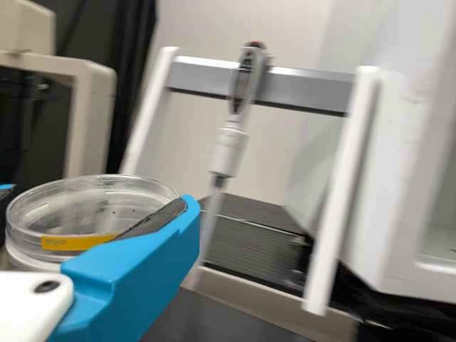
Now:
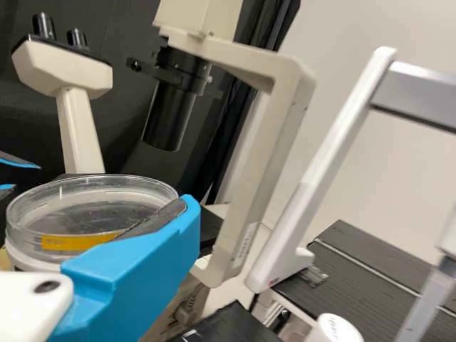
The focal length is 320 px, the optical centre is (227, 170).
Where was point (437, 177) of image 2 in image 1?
[289, 146]
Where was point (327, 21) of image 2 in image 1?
[182, 30]
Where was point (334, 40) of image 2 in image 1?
[191, 46]
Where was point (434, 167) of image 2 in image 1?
[286, 139]
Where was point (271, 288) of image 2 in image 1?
hidden
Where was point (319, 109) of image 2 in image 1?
[192, 107]
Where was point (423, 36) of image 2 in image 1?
[258, 35]
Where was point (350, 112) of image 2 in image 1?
[153, 95]
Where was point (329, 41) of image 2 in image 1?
[188, 48]
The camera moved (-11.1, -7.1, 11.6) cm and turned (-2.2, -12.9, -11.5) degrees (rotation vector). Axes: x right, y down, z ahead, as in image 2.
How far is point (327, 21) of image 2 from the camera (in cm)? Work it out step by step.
In image 1: (182, 30)
Lens distortion: small
Corrected for the turn = (182, 30) rotated by (2.2, 12.9, 11.5) degrees = (285, 16)
Parallax in x = 285 - 327 = -42 px
Pixels from centre = 285 - 227 = 58 px
Depth = (focal length * move right - pixels from centre * move ahead) / parallax = (320 * (-11.1) - 58 * 11.6) / (-42) = (-3552 - 672.8) / (-42) = -4224.8 / (-42) = 100.6 cm
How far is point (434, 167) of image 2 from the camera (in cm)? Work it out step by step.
In image 1: (286, 139)
Lens distortion: small
Corrected for the turn = (286, 139) rotated by (2.2, 12.9, 11.5) degrees = (372, 145)
Parallax in x = 372 - 434 = -62 px
Pixels from centre = 372 - 227 = 145 px
Depth = (focal length * move right - pixels from centre * move ahead) / parallax = (320 * (-11.1) - 145 * 11.6) / (-62) = (-3552 - 1682) / (-62) = -5234 / (-62) = 84.4 cm
